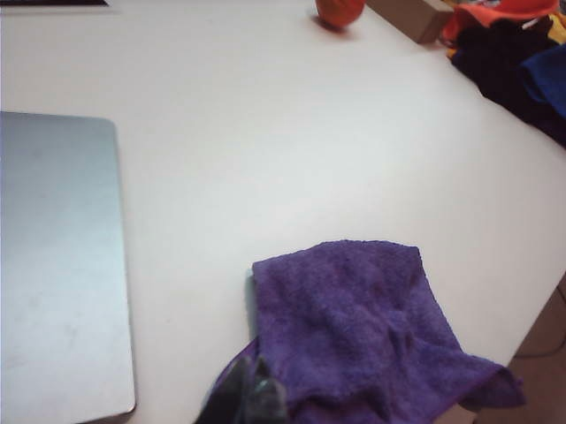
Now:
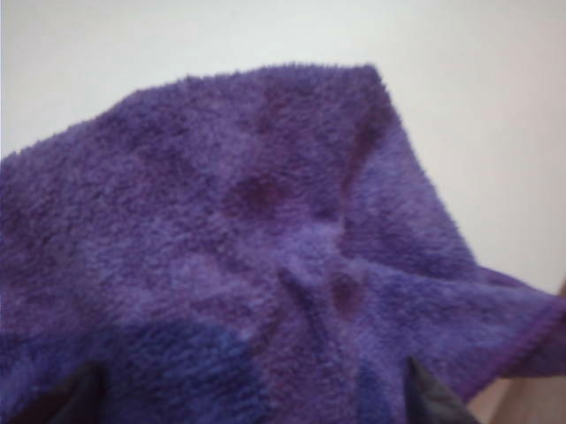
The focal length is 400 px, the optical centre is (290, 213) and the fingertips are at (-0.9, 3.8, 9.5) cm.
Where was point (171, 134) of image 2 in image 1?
[343, 260]
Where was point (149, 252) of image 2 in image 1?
[342, 300]
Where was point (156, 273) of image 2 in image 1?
[347, 308]
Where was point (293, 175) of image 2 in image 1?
[386, 287]
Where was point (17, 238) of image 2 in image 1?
[275, 292]
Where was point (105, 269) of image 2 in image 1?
[324, 304]
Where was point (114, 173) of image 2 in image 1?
[324, 270]
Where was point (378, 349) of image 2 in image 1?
[418, 375]
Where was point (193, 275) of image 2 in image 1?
[361, 311]
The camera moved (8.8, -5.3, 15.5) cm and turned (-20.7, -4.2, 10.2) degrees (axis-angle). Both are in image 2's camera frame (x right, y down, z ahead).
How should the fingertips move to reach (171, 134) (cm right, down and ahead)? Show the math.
Match in image 1: (343, 260)
Lens distortion: small
Without the rotation = (343, 260) rotated by (20.7, 4.2, -10.2) degrees = (370, 100)
Shift in x = 370 − 171 = 199 px
Pixels from centre = 370 − 290 = 80 px
Depth = (focal length × move right − pixels from centre × move ahead) / shift = (400 × 8.8 − 80 × 15.5) / 199 = (3520 − 1240) / 199 = 2280 / 199 = 11.5 cm
Right of the camera = (x − centre x) × depth / focal length = (171 − 290) × 11.5 / 400 = -3.4 cm
Down from the camera = (y − centre y) × depth / focal length = (134 − 213) × 11.5 / 400 = -2.3 cm
Offset = (right, down, depth) − fingertips = (-3.4, -2.3, 11.5) − (-0.9, 3.8, 9.5) = (-2.5, -6.1, 2.0) cm
If I closed now, would that point be between the fingertips? no
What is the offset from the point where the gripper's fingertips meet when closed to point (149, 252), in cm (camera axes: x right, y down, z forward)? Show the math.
Match in image 1: (342, 300)
Lens distortion: small
Without the rotation = (342, 300) rotated by (20.7, 4.2, -10.2) degrees = (374, 141)
Shift in x = 374 − 149 = 225 px
Pixels from centre = 374 − 290 = 84 px
Depth = (focal length × move right − pixels from centre × move ahead) / shift = (400 × 8.8 − 84 × 15.5) / 225 = (3520 − 1302) / 225 = 2218 / 225 = 9.9 cm
Right of the camera = (x − centre x) × depth / focal length = (149 − 290) × 9.9 / 400 = -3.5 cm
Down from the camera = (y − centre y) × depth / focal length = (252 − 213) × 9.9 / 400 = 1.0 cm
Offset = (right, down, depth) − fingertips = (-3.5, 1.0, 9.9) − (-0.9, 3.8, 9.5) = (-2.6, -2.8, 0.4) cm
If I closed now, would that point be between the fingertips? no
